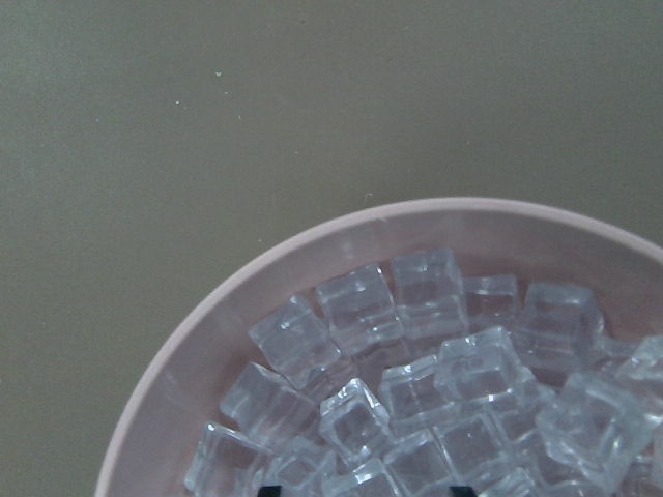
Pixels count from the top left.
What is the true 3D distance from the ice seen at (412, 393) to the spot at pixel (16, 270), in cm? Approx. 20.7 centimetres
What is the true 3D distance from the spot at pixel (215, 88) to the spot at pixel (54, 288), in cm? Approx. 12.8 centimetres
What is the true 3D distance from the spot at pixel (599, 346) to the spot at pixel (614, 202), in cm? Approx. 9.0 centimetres
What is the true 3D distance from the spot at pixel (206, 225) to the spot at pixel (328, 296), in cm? Approx. 9.4 centimetres
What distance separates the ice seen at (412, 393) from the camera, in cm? Approx. 16.5 centimetres
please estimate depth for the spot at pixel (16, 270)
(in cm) Approx. 24.3 centimetres
